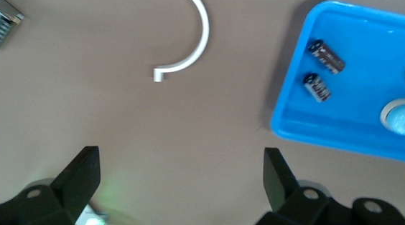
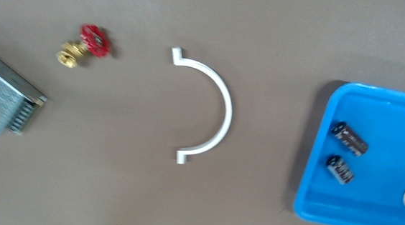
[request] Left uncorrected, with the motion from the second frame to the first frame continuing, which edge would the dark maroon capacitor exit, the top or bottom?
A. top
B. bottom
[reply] A
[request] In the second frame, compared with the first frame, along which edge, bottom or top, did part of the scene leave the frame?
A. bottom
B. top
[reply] A
